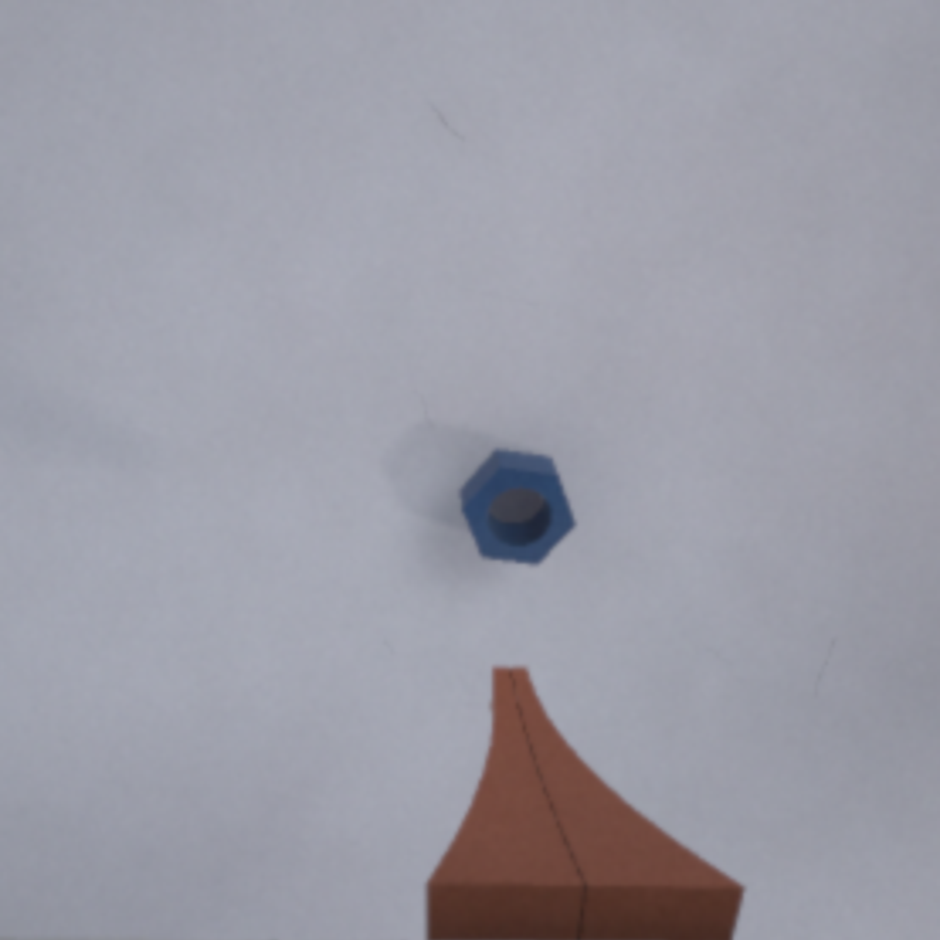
<question>do i go right to grab point [402, 517]? Reply YES or NO.</question>
<answer>NO</answer>
<question>In the approach direction, what's the distance between the fingertips and point [208, 242]? Report lengths in centimeters. Round it.</question>
<answer>approximately 3 centimetres</answer>
<question>What translation, sideways and vertical only, points the jaws at point [208, 242]? Report lengths in centimeters. Round it.</question>
<answer>left 4 centimetres, up 5 centimetres</answer>
<question>Distance between end-effector fingertips and the nut located at [517, 534]? Report lengths in centimeters. Round it.</question>
<answer>approximately 3 centimetres</answer>
